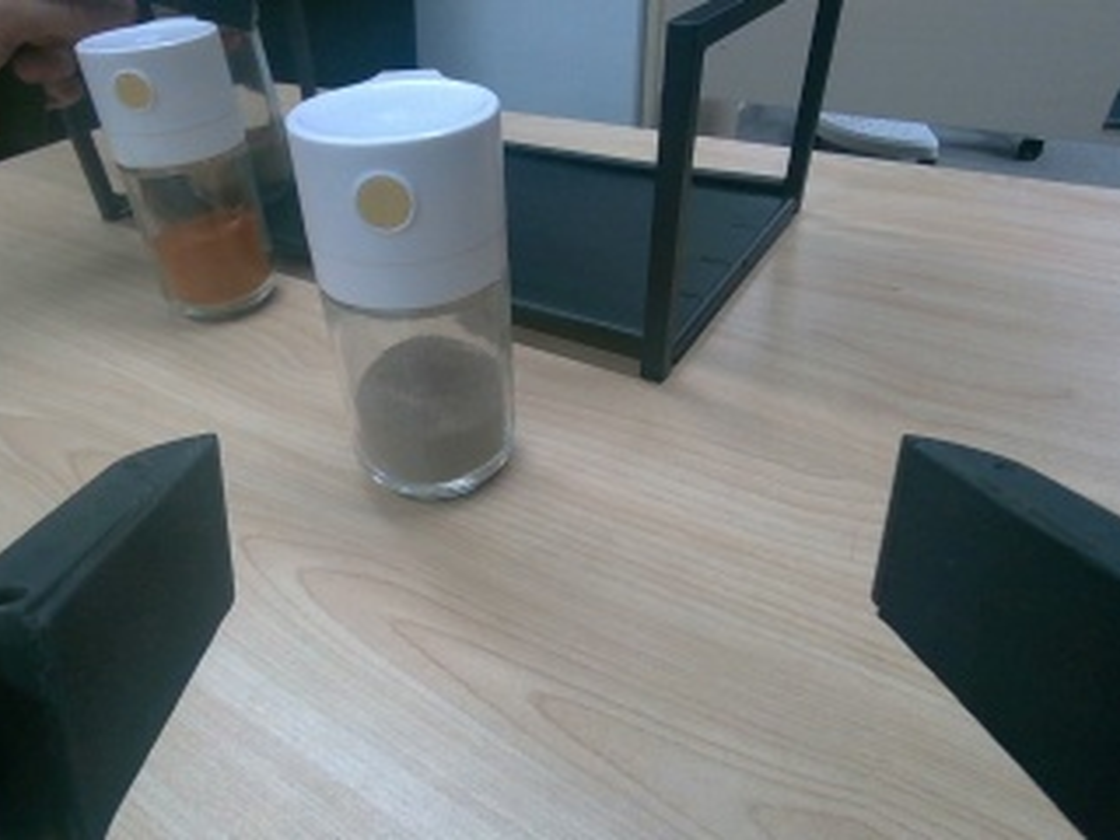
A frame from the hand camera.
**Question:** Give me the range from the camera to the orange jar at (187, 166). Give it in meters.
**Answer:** 0.353 m

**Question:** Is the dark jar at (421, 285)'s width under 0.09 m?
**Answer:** yes

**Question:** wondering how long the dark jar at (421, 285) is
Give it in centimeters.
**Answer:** 14.2 cm

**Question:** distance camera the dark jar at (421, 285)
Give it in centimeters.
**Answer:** 22.5 cm

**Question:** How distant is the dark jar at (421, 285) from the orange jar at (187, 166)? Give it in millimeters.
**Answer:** 192 mm

